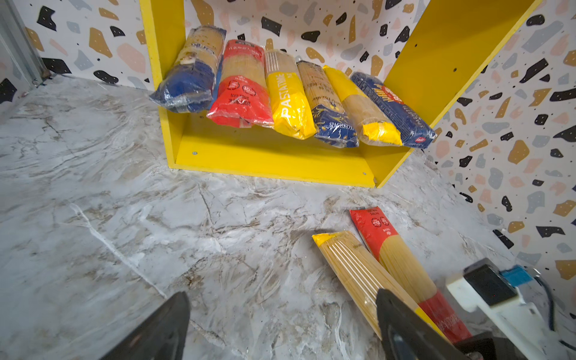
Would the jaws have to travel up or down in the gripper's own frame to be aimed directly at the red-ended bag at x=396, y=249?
down
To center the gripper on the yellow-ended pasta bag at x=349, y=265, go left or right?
right
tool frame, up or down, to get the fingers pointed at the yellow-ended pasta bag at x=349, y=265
down
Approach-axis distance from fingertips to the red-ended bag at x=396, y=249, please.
approx. 23.4cm
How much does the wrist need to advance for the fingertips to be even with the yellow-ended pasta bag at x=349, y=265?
approx. 16.8cm
